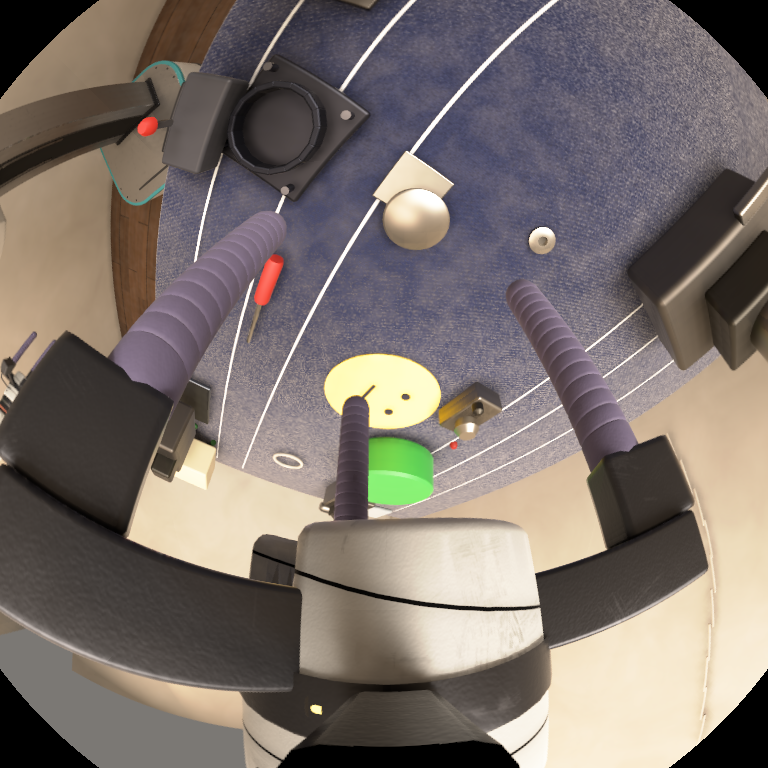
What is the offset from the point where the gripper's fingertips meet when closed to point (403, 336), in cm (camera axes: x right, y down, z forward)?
(3.5, -5.1, 37.5)

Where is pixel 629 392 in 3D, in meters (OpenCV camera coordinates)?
(0.641, 0.022, 0.561)

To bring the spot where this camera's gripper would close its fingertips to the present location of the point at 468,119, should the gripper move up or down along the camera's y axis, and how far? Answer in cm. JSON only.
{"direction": "up", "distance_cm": 28.6}

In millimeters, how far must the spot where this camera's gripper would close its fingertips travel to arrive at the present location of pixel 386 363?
423

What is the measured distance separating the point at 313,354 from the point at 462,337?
290mm

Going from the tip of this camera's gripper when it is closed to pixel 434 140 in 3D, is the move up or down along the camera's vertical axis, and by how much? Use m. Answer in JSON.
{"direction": "up", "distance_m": 0.265}

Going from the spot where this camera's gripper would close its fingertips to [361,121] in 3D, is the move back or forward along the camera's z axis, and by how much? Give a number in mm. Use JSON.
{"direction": "forward", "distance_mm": 98}

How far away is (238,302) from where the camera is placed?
472 millimetres

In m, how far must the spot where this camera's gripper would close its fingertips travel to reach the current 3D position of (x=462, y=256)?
0.314

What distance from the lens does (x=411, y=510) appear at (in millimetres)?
1303

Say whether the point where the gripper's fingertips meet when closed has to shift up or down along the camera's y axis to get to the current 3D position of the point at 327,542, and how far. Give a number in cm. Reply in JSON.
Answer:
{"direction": "down", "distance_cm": 5.9}

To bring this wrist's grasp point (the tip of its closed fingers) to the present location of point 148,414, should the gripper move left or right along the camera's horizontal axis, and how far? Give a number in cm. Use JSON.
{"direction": "left", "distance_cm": 3.6}

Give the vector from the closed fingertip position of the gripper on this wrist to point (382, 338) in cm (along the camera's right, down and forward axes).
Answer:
(-0.3, -4.8, 38.3)

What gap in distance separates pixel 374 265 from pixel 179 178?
35.6 centimetres

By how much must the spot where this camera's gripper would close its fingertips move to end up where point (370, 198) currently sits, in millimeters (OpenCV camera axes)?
(-18, -214, 194)

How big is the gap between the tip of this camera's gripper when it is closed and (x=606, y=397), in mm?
103

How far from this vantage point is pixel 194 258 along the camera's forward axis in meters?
0.399

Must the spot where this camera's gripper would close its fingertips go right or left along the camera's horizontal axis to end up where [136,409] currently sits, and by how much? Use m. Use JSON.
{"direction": "left", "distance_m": 0.037}

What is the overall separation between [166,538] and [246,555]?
56.0 centimetres

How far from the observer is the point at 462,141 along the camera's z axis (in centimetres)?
25.8
